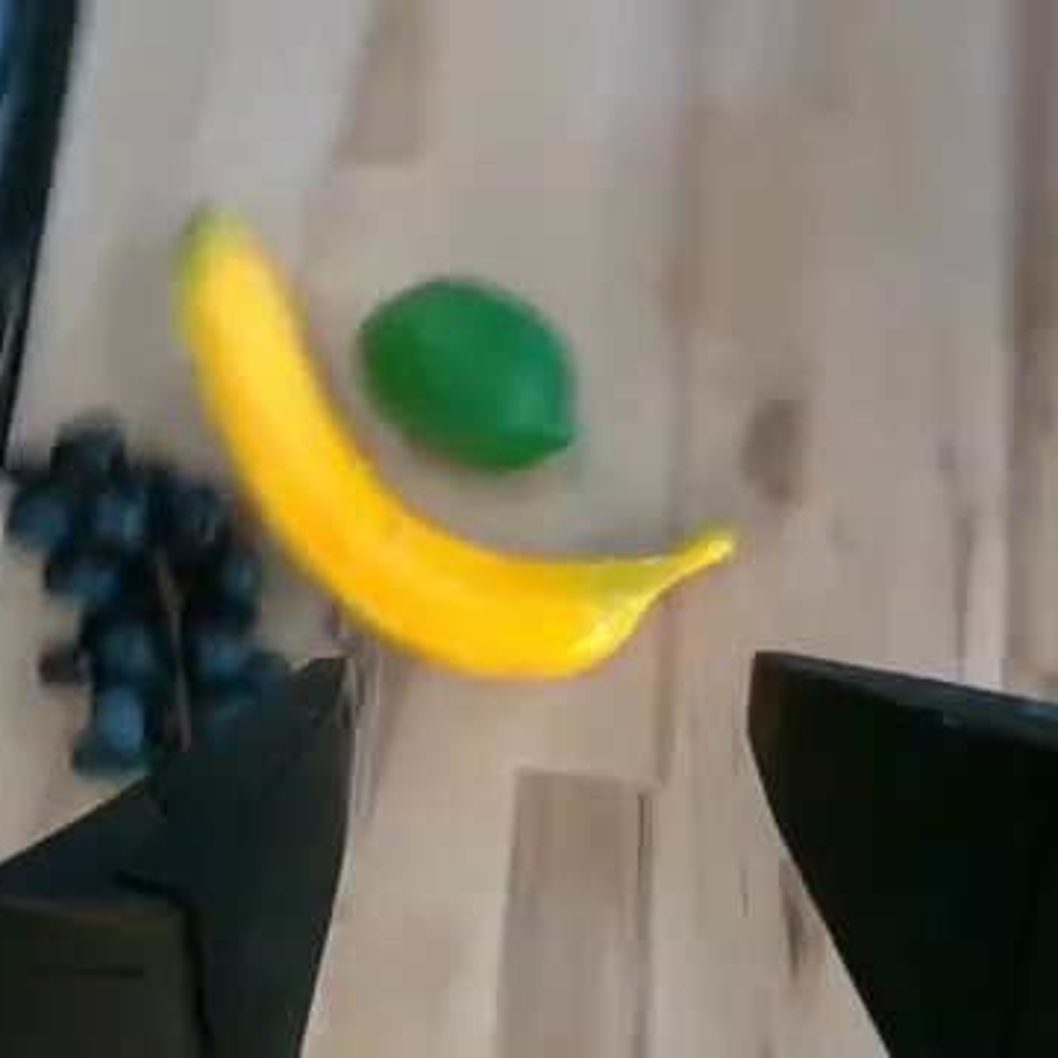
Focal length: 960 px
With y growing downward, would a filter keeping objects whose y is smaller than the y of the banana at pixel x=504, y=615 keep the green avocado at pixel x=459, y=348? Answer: yes
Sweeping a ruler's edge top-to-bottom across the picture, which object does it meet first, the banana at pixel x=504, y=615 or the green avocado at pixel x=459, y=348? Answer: the green avocado
